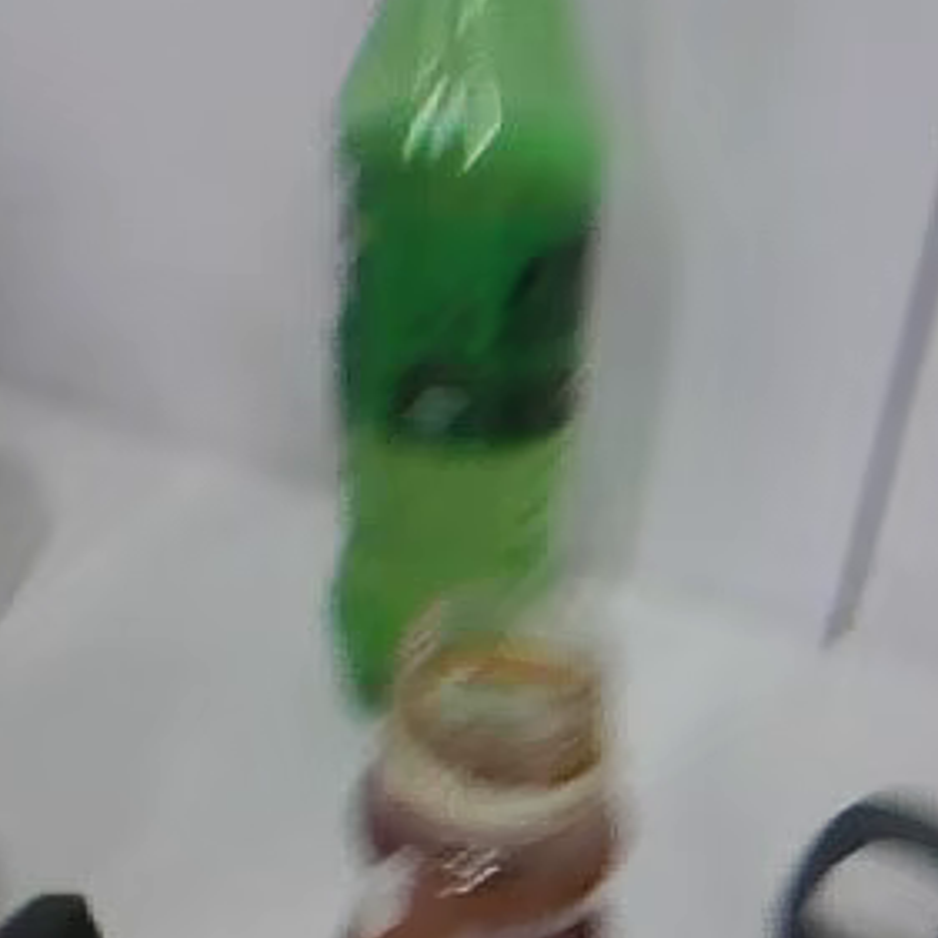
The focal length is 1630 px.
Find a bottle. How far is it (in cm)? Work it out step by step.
Location: (469, 118)
Opposite edges: (342, 317), (582, 320)
Apparent size = √((582 - 342)² + (320 - 317)²) = 240 px
Physical size ≈ 5.3 cm
Depth = focal length × physical size / apparent size = 1630 × 5.3 / 240 = 36.0 cm
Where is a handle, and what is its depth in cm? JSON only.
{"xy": [899, 822], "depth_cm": 32.2}
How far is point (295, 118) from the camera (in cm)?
44.2
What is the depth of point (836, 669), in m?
0.465
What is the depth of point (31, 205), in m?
0.493
